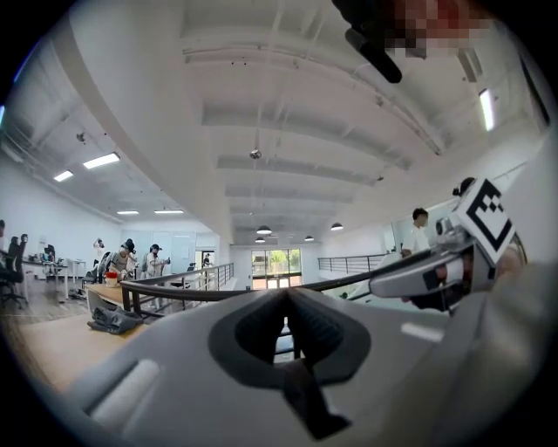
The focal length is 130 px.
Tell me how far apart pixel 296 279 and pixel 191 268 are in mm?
4862

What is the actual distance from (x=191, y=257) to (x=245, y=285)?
2896mm

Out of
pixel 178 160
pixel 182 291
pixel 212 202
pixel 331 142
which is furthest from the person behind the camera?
pixel 212 202

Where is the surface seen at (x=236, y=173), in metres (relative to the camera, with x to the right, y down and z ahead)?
(-1.325, -1.469, 3.671)

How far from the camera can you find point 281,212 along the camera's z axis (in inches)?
226.84

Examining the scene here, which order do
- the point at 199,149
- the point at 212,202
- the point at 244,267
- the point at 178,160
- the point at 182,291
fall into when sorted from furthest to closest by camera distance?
the point at 244,267
the point at 212,202
the point at 199,149
the point at 178,160
the point at 182,291

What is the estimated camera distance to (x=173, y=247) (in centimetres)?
445.0

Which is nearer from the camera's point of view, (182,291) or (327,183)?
(182,291)

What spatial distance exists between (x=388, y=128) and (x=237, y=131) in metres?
3.228

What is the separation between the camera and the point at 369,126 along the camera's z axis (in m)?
2.084

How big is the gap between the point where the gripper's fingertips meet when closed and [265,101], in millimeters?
2608

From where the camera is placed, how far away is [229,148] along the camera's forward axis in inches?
108.01

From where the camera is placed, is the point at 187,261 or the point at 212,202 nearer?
the point at 212,202

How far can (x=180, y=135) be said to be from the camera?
4.580 ft

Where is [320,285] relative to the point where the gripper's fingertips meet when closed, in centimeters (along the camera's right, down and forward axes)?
(35.1, 52.0, 100.2)

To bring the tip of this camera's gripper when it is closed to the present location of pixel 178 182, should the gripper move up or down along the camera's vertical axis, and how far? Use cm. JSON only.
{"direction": "up", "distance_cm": 66.4}

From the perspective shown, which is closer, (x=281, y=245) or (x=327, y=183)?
(x=327, y=183)

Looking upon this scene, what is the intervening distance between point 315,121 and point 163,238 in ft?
21.531

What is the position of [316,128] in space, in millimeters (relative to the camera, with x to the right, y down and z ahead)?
(732, -1923, 2312)

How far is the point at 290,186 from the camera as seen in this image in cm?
449.4

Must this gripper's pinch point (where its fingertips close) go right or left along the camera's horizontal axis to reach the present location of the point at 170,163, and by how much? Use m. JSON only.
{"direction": "left", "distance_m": 1.464}

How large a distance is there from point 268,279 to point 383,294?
22.448 feet

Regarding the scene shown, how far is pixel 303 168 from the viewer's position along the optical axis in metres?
3.670

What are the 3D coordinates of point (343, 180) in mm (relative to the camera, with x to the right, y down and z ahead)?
(2044, -1378, 3938)

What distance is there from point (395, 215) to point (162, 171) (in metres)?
6.104

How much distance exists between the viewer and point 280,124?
7.054 ft

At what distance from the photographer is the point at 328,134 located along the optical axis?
7.940 ft
